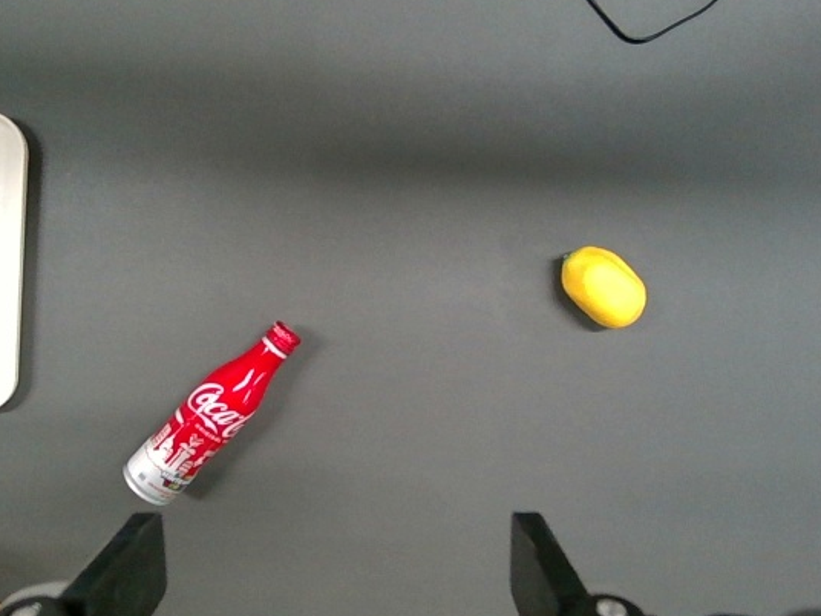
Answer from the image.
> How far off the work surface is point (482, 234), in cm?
Its height is 0.0 cm.
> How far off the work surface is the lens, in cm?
It's 54.6 cm up.
